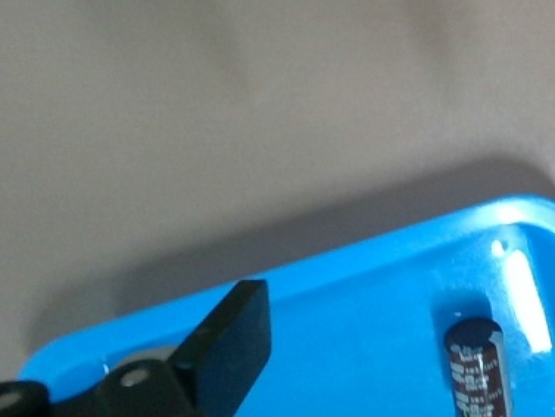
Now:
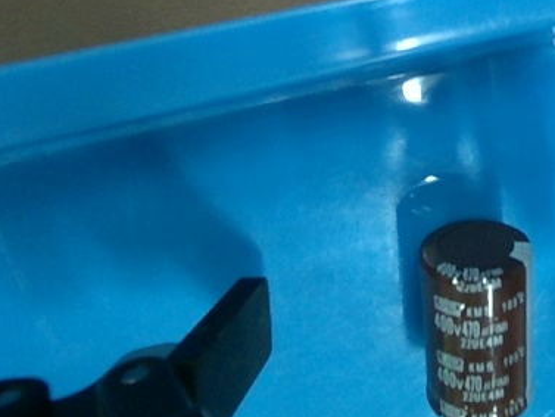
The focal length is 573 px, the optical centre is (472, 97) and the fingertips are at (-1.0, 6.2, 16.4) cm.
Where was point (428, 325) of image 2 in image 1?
[450, 378]
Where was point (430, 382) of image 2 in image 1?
[455, 410]
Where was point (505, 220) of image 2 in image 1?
[493, 318]
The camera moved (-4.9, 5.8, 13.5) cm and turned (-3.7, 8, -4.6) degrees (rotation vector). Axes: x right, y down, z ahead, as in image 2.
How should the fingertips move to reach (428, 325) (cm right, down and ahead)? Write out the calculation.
Same point in image 1: (450, 378)
Lens distortion: small
Corrected for the turn = (450, 378) rotated by (3.7, -8, 4.6) degrees = (350, 332)
Parallax in x = 350 - 428 = -78 px
Pixels from centre = 350 - 472 = -122 px
Depth = (focal length * move right - pixels from centre * move ahead) / parallax = (573 * (-4.9) - (-122) * 13.5) / (-78) = (-2807.7 - (-1647)) / (-78) = -1160.7 / (-78) = 14.9 cm
Right of the camera = (x - centre x) * depth / focal length = (428 - 472) * 14.9 / 573 = -1.1 cm
Down from the camera = (y - centre y) * depth / focal length = (325 - 97) * 14.9 / 573 = 5.9 cm
From the fingertips = (right, down, depth) - fingertips = (-1.1, 5.9, 14.9) - (-1.0, 6.2, 16.4) = (-0.1, -0.3, -1.5) cm
Between the fingers? yes
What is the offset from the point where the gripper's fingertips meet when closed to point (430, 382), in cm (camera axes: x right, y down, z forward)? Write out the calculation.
Same point in image 1: (455, 410)
Lens distortion: small
Corrected for the turn = (455, 410) rotated by (3.7, -8, 4.6) degrees = (353, 363)
Parallax in x = 353 - 430 = -77 px
Pixels from centre = 353 - 472 = -119 px
Depth = (focal length * move right - pixels from centre * move ahead) / parallax = (573 * (-4.9) - (-119) * 13.5) / (-77) = (-2807.7 - (-1606.5)) / (-77) = -1201.2 / (-77) = 15.6 cm
Right of the camera = (x - centre x) * depth / focal length = (430 - 472) * 15.6 / 573 = -1.1 cm
Down from the camera = (y - centre y) * depth / focal length = (382 - 97) * 15.6 / 573 = 7.8 cm
From the fingertips = (right, down, depth) - fingertips = (-1.1, 7.8, 15.6) - (-1.0, 6.2, 16.4) = (-0.1, 1.6, -0.8) cm
Between the fingers? maybe
